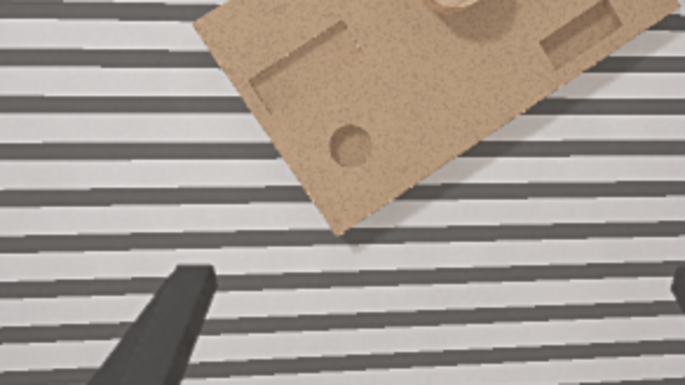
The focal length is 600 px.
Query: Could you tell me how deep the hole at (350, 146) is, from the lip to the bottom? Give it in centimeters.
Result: 0.4 centimeters
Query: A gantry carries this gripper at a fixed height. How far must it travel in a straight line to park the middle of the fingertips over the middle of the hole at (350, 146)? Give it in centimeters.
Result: 2.7 centimeters
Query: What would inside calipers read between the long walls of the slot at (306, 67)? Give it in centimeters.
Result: 1.5 centimeters
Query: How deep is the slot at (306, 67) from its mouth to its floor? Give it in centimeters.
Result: 0.3 centimeters
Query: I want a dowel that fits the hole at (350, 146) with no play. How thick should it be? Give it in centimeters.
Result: 1.6 centimeters
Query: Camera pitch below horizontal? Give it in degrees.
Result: 81°
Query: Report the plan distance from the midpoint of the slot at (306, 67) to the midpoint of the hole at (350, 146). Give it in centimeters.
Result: 3.3 centimeters
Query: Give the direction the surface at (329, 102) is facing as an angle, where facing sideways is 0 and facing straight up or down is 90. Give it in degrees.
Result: 90°
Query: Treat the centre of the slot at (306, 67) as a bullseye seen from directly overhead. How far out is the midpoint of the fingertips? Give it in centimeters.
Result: 6.0 centimeters
